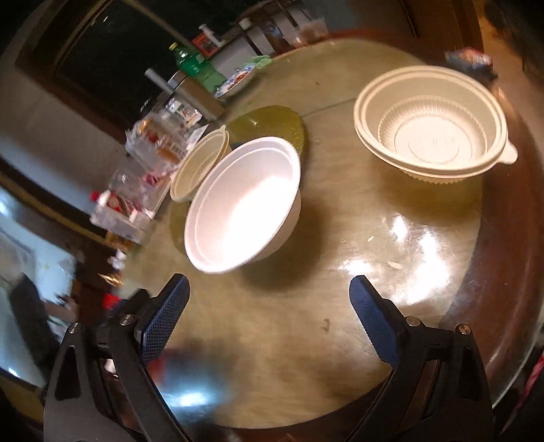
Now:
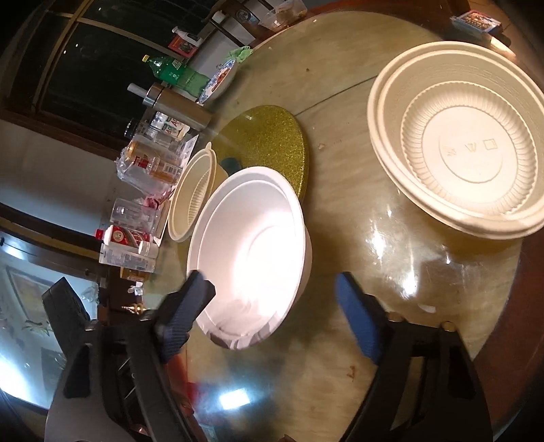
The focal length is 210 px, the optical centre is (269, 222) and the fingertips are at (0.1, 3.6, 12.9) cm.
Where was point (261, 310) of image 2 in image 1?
[238, 257]
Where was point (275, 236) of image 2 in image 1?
[269, 199]
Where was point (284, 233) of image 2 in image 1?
[278, 194]
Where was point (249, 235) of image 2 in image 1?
[247, 198]
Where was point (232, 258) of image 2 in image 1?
[227, 215]
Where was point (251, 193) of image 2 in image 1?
[257, 161]
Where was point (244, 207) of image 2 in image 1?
[248, 173]
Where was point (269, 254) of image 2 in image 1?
[261, 213]
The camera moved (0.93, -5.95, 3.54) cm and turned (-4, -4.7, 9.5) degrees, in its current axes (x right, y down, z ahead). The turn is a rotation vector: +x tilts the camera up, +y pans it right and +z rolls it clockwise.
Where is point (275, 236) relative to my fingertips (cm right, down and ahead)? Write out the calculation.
In image 1: (269, 199)
Lens distortion: small
Corrected for the turn = (269, 199) rotated by (4, 4.7, -9.5) degrees = (281, 183)
Shift in y = 183 − 236 = -53 px
Pixels from centre = 183 − 222 = -39 px
Depth = (focal length × move down − pixels from centre × move ahead) / shift = (210 × (-5.95) − (-39) × 3.54) / (-53) = (-1249.5 − (-138.06)) / (-53) = -1111.44 / (-53) = 21.0 cm
Right of the camera = (x − centre x) × depth / focal length = (275 − 269) × 21.0 / 210 = 0.6 cm
Down from the camera = (y − centre y) × depth / focal length = (236 − 222) × 21.0 / 210 = 1.4 cm
Offset = (right, down, depth) − fingertips = (0.6, 1.4, 21.0) − (0.1, 3.6, 12.9) = (0.5, -2.2, 8.1) cm
If I closed now, would that point be between the fingertips? no
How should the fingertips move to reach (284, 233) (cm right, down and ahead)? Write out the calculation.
In image 1: (278, 194)
Lens distortion: small
Corrected for the turn = (278, 194) rotated by (4, 4.7, -9.5) degrees = (289, 176)
Shift in y = 176 − 233 = -57 px
Pixels from centre = 176 − 222 = -46 px
Depth = (focal length × move down − pixels from centre × move ahead) / shift = (210 × (-5.95) − (-46) × 3.54) / (-57) = (-1249.5 − (-162.84)) / (-57) = -1086.66 / (-57) = 19.1 cm
Right of the camera = (x − centre x) × depth / focal length = (284 − 269) × 19.1 / 210 = 1.4 cm
Down from the camera = (y − centre y) × depth / focal length = (233 − 222) × 19.1 / 210 = 1.0 cm
Offset = (right, down, depth) − fingertips = (1.4, 1.0, 19.1) − (0.1, 3.6, 12.9) = (1.3, -2.6, 6.2) cm
If I closed now, would that point be between the fingertips? no
